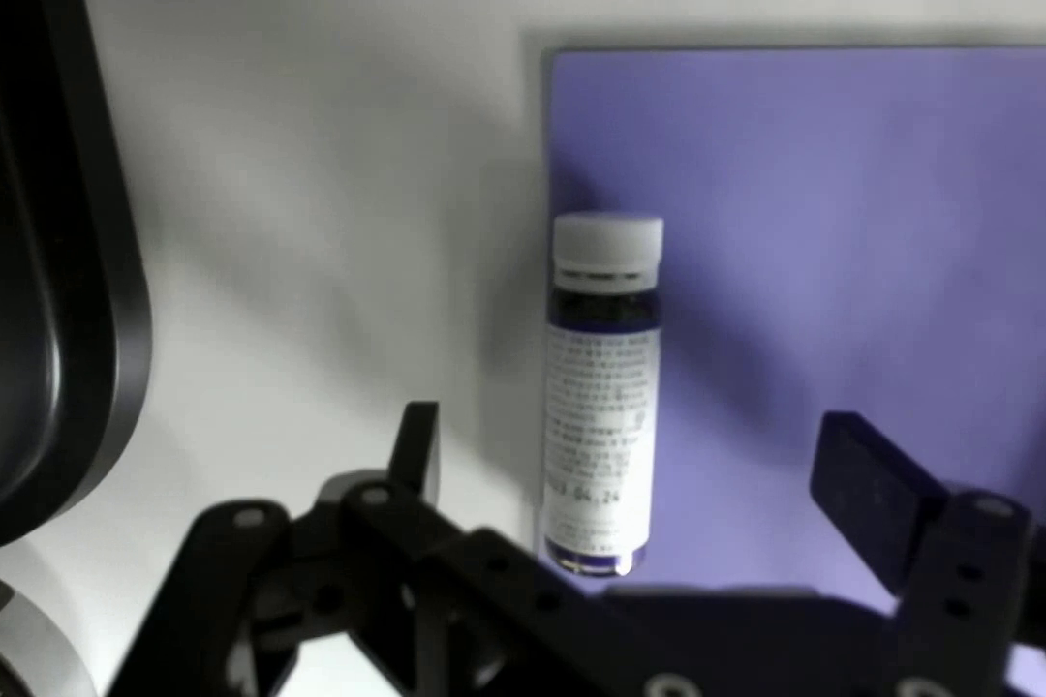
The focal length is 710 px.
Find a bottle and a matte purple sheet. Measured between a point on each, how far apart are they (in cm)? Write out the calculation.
Bottle: at (608, 245), depth ≈ 13.4 cm
Matte purple sheet: at (876, 182), depth ≈ 15.0 cm
Offset across the image ≈ 6.1 cm
Depth offset = 15.0 - 13.4 = 1.6 cm
Distance = sqrt(offset across the image^2 + depth offset^2) = sqrt(6.1^2 + 1.6^2) = 6.3 cm
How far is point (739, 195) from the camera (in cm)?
15.3
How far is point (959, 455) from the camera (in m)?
0.164
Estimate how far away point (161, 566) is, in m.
0.196
